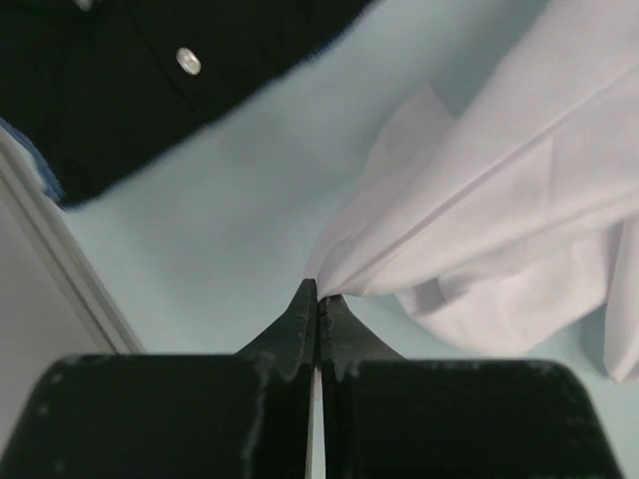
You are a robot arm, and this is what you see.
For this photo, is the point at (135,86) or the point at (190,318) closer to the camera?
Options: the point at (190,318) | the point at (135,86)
the point at (135,86)
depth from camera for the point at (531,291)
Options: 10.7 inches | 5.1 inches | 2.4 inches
10.7 inches
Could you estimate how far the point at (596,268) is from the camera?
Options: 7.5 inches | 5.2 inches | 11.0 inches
11.0 inches
